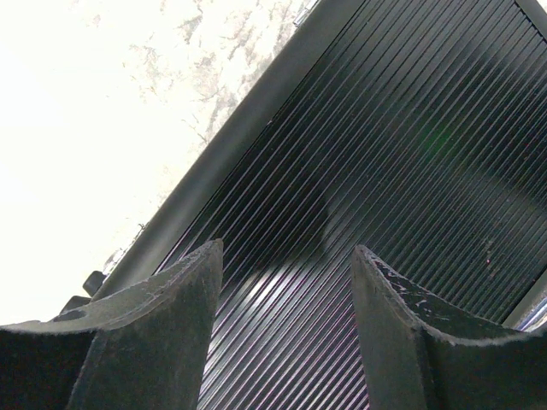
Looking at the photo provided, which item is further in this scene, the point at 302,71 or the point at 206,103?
the point at 206,103

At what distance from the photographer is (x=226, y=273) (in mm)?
176

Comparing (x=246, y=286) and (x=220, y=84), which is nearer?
(x=246, y=286)

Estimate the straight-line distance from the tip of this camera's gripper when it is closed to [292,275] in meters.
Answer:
0.037

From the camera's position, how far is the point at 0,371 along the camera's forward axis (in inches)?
1.82

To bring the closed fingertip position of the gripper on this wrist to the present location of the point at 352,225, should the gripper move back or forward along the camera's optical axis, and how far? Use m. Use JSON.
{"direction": "forward", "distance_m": 0.032}

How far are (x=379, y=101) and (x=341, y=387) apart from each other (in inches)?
6.04

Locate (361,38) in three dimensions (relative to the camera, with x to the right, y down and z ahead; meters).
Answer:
(0.040, -0.075, 0.162)

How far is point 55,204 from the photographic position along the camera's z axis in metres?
0.220

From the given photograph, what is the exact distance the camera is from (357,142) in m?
0.172

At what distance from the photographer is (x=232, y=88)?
0.724 feet

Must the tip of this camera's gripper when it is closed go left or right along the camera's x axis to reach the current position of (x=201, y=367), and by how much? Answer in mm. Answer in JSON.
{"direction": "left", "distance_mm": 29}

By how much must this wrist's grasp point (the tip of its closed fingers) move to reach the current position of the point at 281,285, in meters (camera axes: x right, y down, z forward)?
(-0.001, 0.021, 0.033)

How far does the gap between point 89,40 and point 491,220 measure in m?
0.239

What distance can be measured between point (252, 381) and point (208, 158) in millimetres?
116

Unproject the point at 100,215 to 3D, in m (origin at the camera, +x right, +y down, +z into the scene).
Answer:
(-0.102, 0.006, 0.225)

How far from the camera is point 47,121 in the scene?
0.692 ft

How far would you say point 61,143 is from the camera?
21.4cm

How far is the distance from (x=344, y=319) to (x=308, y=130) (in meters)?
0.100

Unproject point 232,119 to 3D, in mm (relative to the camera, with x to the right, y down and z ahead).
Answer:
(-18, -38, 167)

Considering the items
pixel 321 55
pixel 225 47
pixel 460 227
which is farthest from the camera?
pixel 225 47

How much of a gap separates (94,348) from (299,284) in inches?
5.19

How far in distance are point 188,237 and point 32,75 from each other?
0.128 m

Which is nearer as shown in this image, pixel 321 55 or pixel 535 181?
pixel 321 55

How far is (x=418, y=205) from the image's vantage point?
18.4 cm

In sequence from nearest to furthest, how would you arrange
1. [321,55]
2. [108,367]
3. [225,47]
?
[108,367], [321,55], [225,47]

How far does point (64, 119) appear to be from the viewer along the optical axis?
212 millimetres
